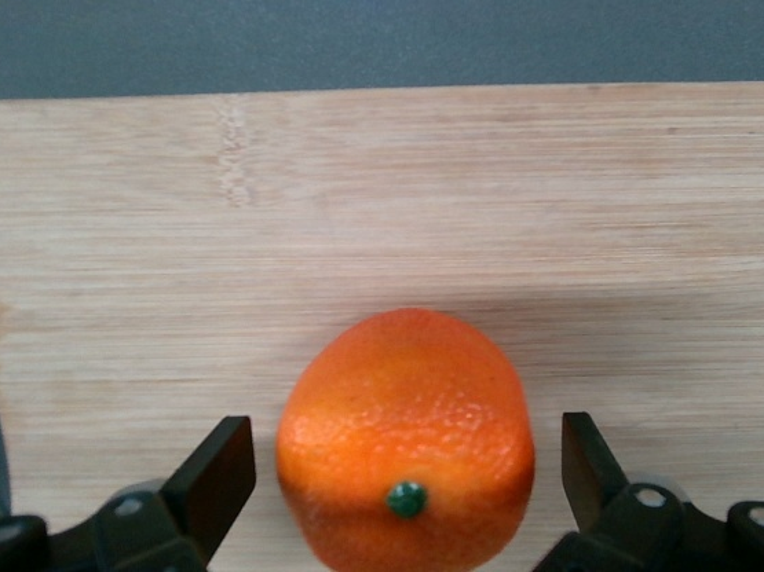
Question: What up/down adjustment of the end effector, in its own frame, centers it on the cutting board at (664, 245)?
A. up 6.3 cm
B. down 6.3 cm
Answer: A

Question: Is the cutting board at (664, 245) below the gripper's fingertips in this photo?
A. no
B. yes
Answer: A

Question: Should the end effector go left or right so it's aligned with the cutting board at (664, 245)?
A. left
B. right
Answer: B

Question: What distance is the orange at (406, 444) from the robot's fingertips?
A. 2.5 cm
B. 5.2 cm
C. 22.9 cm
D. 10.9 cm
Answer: B

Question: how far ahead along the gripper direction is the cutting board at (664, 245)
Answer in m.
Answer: 0.007 m

